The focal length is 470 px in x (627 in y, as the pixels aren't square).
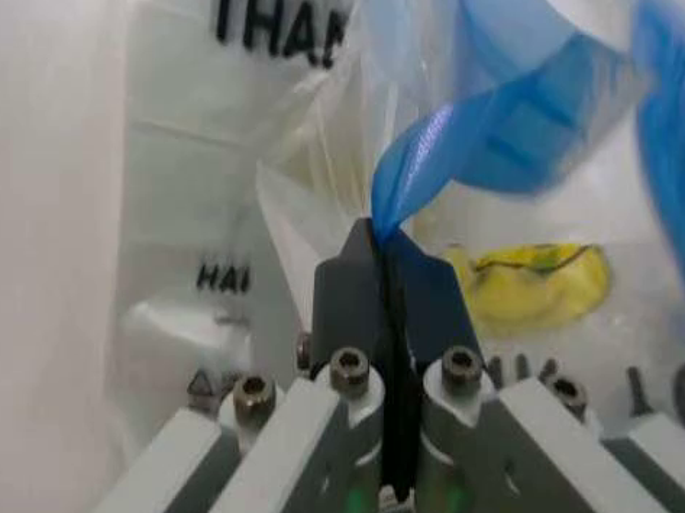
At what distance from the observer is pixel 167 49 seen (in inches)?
11.37

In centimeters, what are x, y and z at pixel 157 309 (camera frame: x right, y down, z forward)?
(-13.7, 2.9, 34.5)

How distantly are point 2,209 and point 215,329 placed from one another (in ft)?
0.520

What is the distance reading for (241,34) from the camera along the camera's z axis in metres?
0.307

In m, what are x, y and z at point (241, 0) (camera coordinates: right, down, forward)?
(-0.065, -0.124, 0.300)

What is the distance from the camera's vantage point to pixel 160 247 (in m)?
0.333

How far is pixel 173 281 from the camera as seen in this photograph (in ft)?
1.132

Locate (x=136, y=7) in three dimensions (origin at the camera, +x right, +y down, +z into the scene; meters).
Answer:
(-0.123, -0.112, 0.276)

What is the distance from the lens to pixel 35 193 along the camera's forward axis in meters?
0.320

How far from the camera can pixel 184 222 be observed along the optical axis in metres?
0.335

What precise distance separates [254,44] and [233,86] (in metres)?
0.025

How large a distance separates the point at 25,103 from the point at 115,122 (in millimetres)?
55

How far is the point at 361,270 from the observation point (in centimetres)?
11.6

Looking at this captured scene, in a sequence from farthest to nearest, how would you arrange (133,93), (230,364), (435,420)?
(230,364) → (133,93) → (435,420)

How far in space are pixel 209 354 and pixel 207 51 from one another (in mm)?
170

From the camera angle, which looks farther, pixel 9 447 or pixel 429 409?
pixel 9 447

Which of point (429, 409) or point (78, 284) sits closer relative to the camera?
point (429, 409)

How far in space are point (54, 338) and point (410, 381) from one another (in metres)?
0.353

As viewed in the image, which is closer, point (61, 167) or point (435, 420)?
point (435, 420)

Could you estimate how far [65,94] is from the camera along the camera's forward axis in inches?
12.12

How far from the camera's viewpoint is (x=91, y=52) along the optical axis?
0.305 metres

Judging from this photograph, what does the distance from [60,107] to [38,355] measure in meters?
0.147

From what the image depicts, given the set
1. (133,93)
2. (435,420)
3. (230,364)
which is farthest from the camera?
(230,364)
